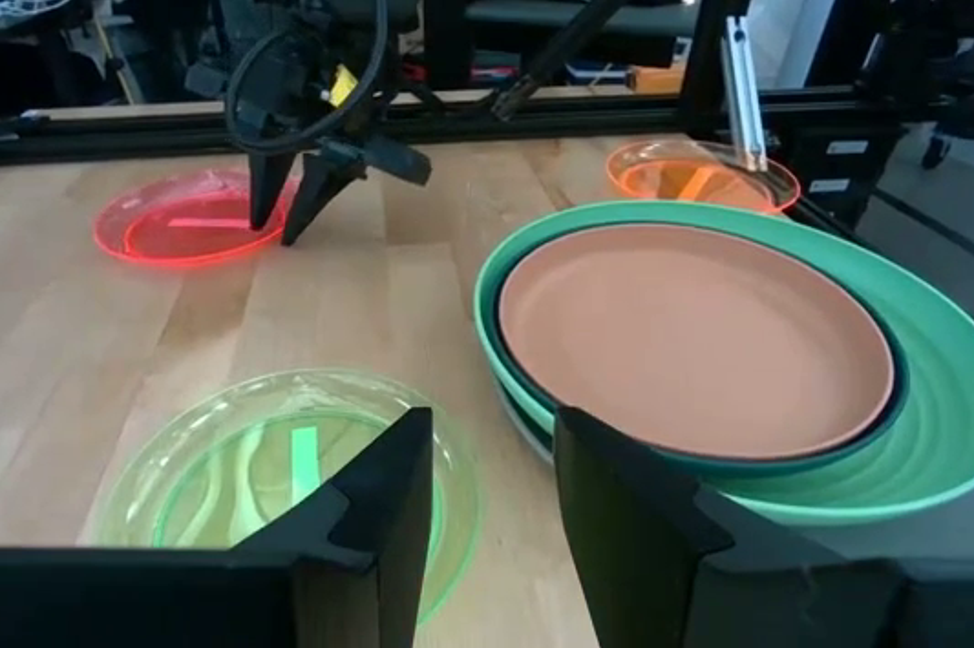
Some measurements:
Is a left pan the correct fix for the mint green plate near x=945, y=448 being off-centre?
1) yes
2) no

2) no

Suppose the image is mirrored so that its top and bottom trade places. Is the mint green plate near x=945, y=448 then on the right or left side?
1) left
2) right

2) right

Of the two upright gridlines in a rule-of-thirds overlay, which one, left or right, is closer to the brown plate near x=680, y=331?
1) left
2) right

2) right

